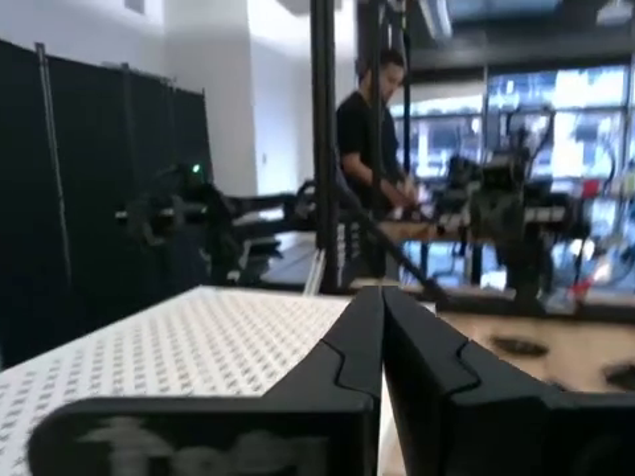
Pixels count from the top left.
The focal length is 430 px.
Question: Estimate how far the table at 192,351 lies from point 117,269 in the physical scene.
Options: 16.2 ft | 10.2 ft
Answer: 10.2 ft

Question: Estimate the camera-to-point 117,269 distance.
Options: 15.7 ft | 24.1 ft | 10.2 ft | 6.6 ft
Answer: 10.2 ft

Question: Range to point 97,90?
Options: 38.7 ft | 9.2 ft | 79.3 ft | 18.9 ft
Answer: 9.2 ft

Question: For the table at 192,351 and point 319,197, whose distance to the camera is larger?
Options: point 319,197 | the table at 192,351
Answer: point 319,197

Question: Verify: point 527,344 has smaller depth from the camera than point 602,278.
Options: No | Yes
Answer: Yes

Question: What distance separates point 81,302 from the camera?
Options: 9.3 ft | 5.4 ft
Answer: 9.3 ft

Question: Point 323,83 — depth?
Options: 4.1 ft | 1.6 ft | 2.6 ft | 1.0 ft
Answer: 2.6 ft

